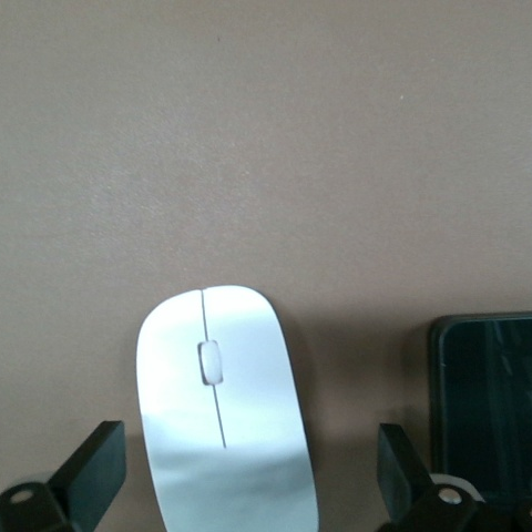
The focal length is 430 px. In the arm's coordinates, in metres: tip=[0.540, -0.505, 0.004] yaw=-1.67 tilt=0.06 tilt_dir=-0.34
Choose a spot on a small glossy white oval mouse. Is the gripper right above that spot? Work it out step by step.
Small glossy white oval mouse: at (224, 417)
Spot straight below the gripper: (252, 433)
Offset right in the image ~ -0.010 m
Offset up in the image ~ 0.008 m
Image right, in the arm's axes = (cos(yaw), sin(yaw)) = (cos(-1.67), sin(-1.67)) = (-0.099, -0.995)
Image up, in the arm's axes = (-sin(yaw), cos(yaw)) = (0.995, -0.099)
Move = offset right * image right + offset up * image up = -0.010 * (-0.099, -0.995) + 0.008 * (0.995, -0.099) = (0.009, 0.009) m
Goal = tip + move = (0.540, -0.505) + (0.009, 0.009) = (0.549, -0.496) m
Distance to move = sqrt(0.009**2 + 0.009**2) = 0.013 m
Lined up (within 0.02 m)? 0.013 < 0.02, so yes
